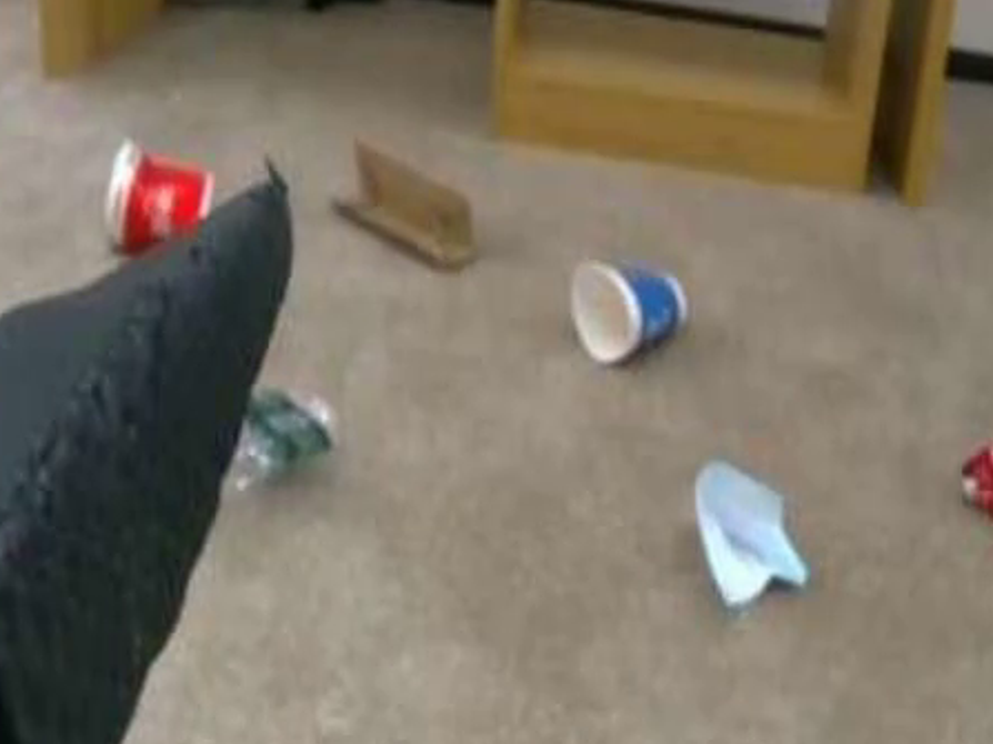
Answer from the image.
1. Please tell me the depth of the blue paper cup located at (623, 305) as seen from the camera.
45.7 inches
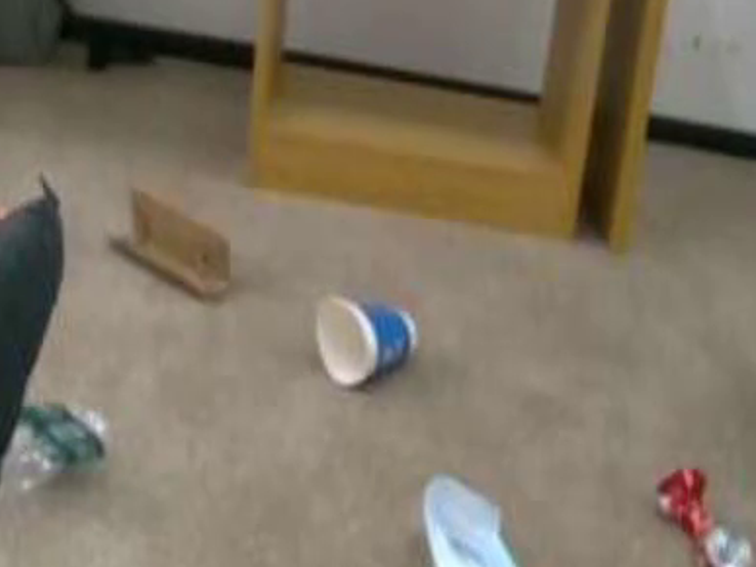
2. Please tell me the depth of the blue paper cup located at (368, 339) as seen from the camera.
45.7 inches
